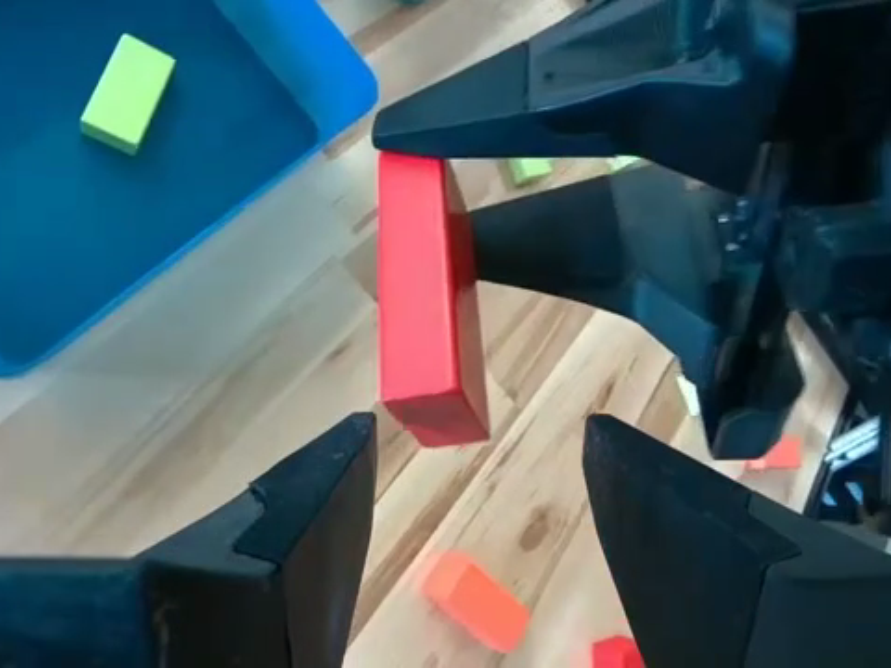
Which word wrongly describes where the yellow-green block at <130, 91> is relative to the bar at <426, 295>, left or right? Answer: right
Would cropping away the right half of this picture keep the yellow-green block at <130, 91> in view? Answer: yes
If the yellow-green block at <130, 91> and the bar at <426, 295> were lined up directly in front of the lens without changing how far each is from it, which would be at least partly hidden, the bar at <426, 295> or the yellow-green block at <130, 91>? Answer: the yellow-green block
